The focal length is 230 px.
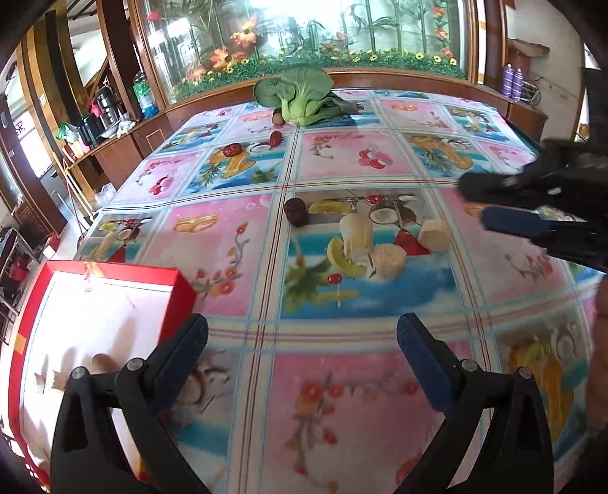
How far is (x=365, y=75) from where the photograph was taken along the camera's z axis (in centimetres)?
87.4

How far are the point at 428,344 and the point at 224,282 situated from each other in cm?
14.1

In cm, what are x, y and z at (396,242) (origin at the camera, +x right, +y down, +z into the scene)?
(7.3, -0.7, 16.9)

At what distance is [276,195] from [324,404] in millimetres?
183

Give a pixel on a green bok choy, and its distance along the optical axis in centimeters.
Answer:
(300, 95), 29.7 centimeters

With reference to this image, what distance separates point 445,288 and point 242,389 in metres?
0.146

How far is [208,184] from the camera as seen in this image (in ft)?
0.854

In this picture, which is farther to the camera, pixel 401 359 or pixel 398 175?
pixel 398 175

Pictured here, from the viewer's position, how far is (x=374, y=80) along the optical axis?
2.914ft

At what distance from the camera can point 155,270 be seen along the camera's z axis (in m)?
0.144

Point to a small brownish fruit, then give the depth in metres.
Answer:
(278, 119), 0.341 metres

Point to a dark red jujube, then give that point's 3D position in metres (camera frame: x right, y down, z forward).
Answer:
(295, 212), at (-0.004, -0.031, 0.186)

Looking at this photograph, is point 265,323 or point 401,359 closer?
point 401,359

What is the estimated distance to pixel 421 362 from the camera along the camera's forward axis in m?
0.076

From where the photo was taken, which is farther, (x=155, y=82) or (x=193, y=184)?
(x=155, y=82)

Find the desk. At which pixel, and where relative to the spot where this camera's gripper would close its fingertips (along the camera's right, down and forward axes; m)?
(342, 399), offset (0.022, 0.045, -0.024)

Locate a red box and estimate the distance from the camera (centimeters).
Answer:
(182, 300), 14.3 centimeters

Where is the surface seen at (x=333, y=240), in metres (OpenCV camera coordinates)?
(0.025, -0.008, 0.178)

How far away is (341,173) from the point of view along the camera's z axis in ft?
0.766

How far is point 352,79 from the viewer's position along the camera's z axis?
2.953 feet

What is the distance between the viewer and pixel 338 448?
88 mm

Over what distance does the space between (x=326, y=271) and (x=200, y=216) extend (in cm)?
14.5
